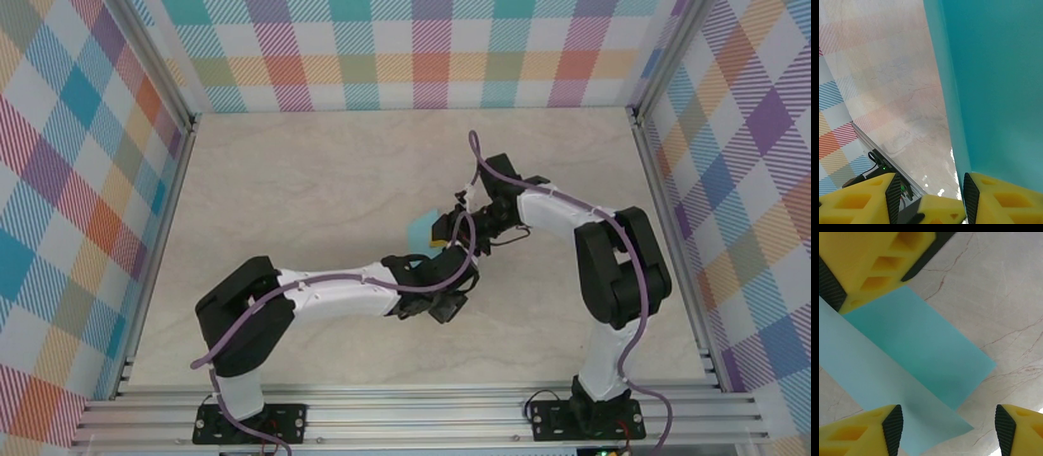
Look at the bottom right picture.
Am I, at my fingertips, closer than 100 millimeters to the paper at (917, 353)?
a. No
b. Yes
b
